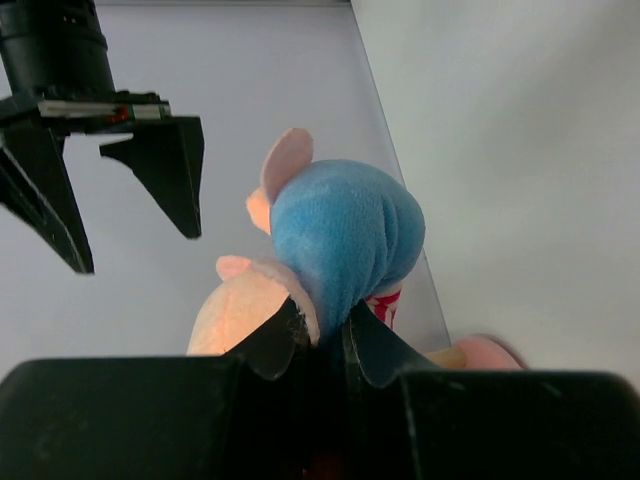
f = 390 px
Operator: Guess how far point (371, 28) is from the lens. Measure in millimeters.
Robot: Estimated at 705 millimeters.
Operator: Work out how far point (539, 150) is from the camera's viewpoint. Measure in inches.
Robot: Its depth is about 15.5 inches.
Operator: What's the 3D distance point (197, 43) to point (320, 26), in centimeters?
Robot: ~24.5 centimeters
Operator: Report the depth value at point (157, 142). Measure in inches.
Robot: The camera is 11.0 inches from point (157, 142).
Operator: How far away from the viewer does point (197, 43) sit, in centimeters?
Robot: The camera is 70.8 centimeters from point (197, 43).
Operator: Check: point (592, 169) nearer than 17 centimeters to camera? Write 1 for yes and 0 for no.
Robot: 0
